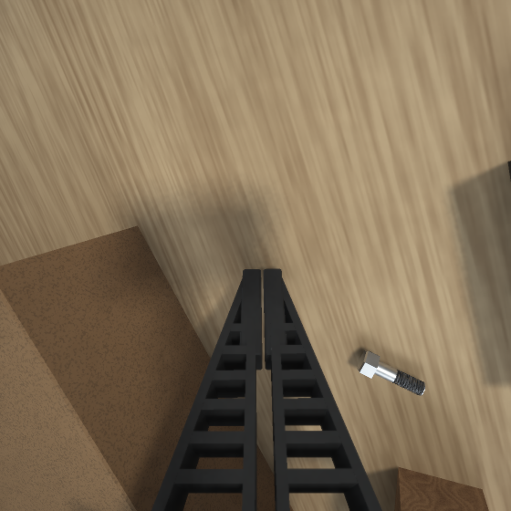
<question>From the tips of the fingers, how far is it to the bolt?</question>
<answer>about 6.3 cm</answer>
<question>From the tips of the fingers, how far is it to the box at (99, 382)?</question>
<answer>about 7.2 cm</answer>
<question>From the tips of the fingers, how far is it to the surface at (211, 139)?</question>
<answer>about 6.2 cm</answer>
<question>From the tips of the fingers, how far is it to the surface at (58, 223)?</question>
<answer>about 12.6 cm</answer>
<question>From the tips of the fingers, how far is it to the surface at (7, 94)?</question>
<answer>about 16.5 cm</answer>
